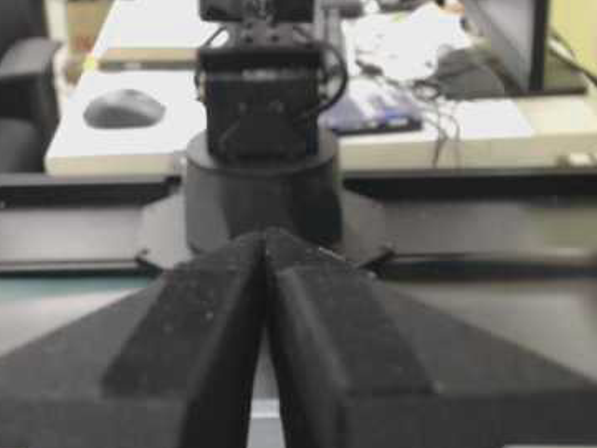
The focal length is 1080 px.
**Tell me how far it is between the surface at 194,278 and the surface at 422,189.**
77.7 cm.

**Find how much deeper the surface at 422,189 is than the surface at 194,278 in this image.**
76.8 cm.

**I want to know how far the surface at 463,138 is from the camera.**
115.8 cm.

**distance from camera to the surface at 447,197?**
88.9 cm.

